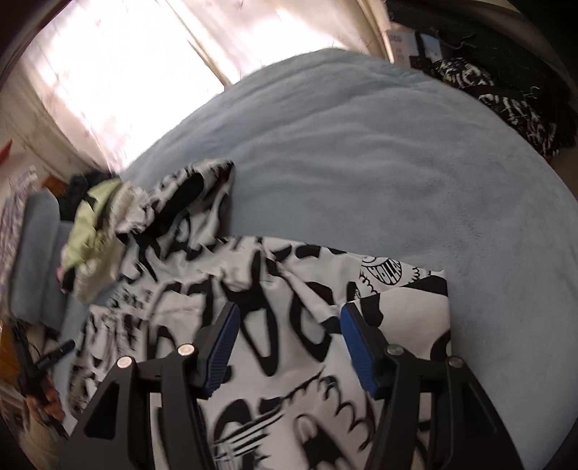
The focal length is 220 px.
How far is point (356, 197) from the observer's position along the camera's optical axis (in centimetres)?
22.7

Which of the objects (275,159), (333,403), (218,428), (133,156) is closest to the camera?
(333,403)

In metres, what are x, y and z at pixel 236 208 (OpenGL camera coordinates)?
(-0.076, 0.058, -0.304)

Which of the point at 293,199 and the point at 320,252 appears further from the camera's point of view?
the point at 293,199

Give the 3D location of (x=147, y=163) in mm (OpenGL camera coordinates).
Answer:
(-583, 350, -724)

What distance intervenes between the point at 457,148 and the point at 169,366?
12.99 inches

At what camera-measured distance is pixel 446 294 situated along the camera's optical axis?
0.438ft

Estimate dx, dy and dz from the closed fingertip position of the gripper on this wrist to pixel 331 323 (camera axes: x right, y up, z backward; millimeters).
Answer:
(31, -21, -33)

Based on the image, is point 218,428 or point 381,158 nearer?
point 218,428

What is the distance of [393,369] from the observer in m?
0.065

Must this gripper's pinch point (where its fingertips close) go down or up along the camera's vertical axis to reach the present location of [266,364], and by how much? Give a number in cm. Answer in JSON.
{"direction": "down", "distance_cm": 6.2}

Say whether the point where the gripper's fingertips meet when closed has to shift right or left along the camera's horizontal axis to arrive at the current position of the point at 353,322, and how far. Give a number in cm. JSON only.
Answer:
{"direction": "right", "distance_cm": 2.8}

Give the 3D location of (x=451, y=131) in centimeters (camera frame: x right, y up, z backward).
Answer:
(22.1, 16.2, -21.2)

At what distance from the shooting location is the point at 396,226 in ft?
0.625

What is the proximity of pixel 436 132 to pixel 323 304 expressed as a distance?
272mm

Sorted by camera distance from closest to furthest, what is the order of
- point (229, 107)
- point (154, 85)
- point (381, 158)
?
point (381, 158), point (229, 107), point (154, 85)

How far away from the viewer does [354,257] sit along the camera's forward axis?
18.3 centimetres

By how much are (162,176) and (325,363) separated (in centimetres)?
60.5

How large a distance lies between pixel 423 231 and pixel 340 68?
56.1 centimetres

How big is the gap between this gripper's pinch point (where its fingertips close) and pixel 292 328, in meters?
0.058

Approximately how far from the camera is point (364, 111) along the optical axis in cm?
30.6

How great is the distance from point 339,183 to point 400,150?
3.64 inches

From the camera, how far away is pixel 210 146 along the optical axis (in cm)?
47.9

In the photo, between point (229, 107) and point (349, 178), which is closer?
point (349, 178)

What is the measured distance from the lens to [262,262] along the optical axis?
22.4 cm

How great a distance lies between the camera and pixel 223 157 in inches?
16.41

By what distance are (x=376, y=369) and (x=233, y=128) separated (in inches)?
22.01
